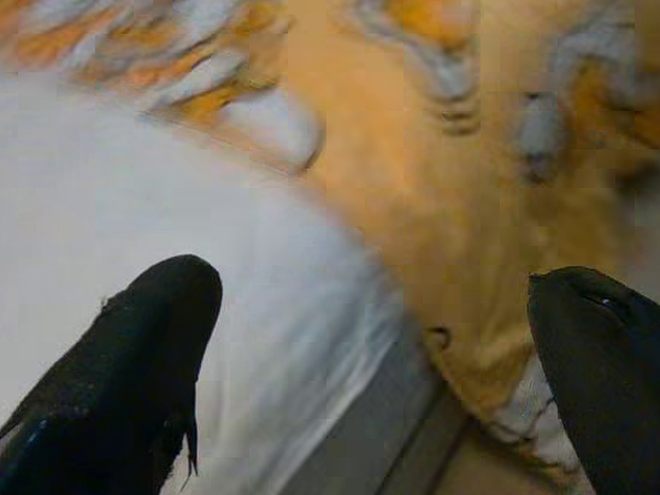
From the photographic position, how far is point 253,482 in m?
0.34

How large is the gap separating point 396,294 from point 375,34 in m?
0.27

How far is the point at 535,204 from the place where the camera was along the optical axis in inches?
20.83

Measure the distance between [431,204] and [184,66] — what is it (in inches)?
12.70

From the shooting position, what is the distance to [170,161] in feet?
1.53

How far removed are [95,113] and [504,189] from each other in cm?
44.9

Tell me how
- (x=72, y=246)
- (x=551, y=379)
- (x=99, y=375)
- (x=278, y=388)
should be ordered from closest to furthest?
(x=99, y=375)
(x=551, y=379)
(x=278, y=388)
(x=72, y=246)

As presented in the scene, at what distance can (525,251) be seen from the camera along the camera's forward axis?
0.53 metres

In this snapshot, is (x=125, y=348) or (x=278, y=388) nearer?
(x=125, y=348)

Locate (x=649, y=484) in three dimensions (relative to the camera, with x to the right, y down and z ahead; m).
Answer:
(0.043, 0.032, 0.065)

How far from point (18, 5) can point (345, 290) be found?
2.626 ft

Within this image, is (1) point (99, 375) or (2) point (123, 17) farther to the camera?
(2) point (123, 17)

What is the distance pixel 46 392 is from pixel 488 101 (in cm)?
48.5

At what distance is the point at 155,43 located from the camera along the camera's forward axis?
59.6 centimetres

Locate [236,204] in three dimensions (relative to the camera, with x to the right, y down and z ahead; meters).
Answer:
(-0.079, -0.037, 0.418)

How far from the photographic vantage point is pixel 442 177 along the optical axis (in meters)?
0.45

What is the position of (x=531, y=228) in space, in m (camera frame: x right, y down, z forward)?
(0.218, -0.021, 0.531)

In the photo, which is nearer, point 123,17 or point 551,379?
point 551,379

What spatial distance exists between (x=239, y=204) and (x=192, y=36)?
27.4cm

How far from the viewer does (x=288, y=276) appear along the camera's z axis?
38.2 centimetres

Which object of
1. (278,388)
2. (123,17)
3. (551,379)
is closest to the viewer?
(551,379)

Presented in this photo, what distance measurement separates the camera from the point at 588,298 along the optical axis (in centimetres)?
8.2

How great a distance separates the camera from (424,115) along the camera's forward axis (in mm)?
456
